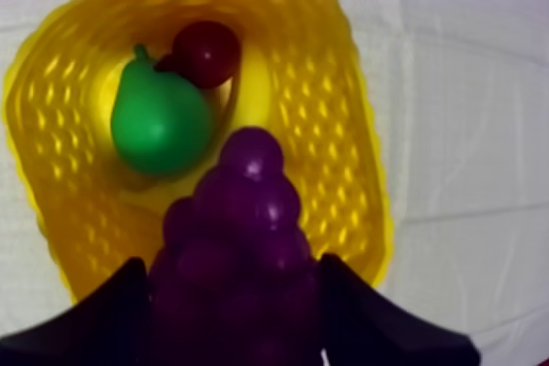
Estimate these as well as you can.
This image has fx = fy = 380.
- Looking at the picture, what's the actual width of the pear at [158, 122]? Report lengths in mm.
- 66 millimetres
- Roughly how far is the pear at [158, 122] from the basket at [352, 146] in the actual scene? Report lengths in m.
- 0.115 metres
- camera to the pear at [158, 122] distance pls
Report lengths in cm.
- 21.0 centimetres
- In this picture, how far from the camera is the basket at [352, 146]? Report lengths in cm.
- 21.9 centimetres
